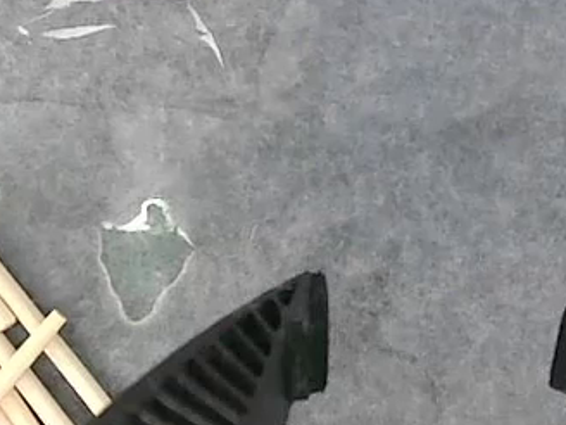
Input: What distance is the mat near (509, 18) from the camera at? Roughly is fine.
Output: 232 mm
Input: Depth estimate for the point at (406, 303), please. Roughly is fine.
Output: 229 mm
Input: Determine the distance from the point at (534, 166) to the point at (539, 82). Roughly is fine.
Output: 26 mm
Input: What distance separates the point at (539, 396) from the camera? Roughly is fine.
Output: 224 mm
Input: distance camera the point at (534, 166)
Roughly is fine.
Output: 228 mm
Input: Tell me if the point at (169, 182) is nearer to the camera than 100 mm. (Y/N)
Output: N
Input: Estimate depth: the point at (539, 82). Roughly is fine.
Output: 230 mm
